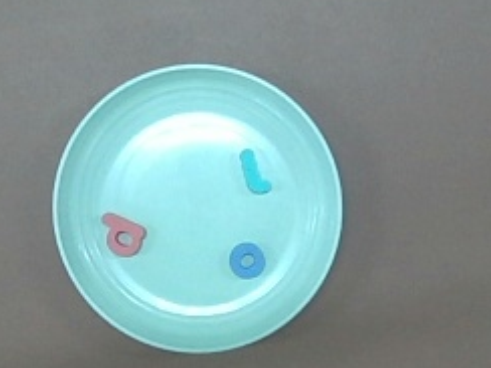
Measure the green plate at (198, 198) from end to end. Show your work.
True span: about 19.5 cm
Opposite edges: (55, 208), (341, 208)
Span in pixels = 341 - 55 = 286 px
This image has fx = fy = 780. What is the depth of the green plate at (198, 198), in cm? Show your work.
Depth = focal length * true span / span in pixels = 780 * 19.5 / 286 = 53.2 cm
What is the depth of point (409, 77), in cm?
54.4
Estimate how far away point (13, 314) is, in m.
0.565
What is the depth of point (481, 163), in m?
0.552
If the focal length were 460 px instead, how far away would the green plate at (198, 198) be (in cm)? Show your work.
Depth = focal length * true span / span in pixels = 460 * 19.5 / 286 = 31.4 cm
